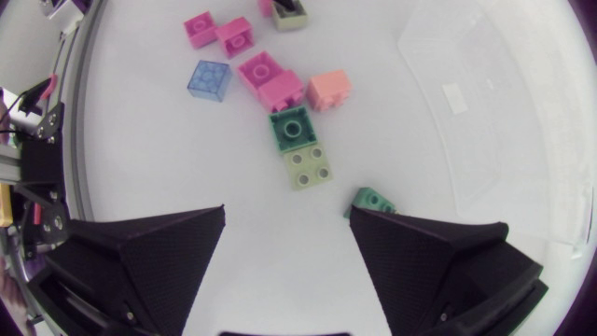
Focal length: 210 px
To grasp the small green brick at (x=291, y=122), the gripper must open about 1.2 in.
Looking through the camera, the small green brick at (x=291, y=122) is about 6.5 in away.
